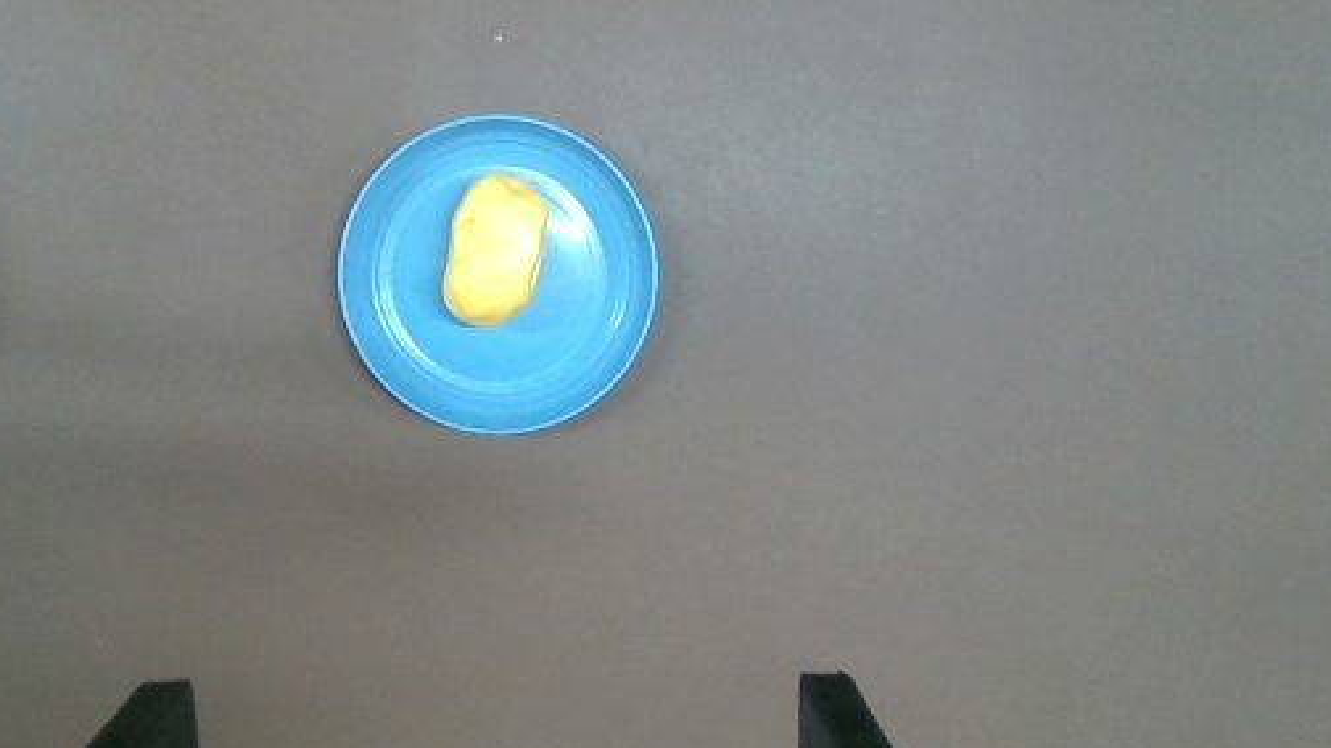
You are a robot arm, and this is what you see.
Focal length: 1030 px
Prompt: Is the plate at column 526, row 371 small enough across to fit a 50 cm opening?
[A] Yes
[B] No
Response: A

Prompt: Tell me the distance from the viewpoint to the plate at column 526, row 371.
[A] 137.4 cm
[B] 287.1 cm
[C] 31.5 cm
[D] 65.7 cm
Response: D

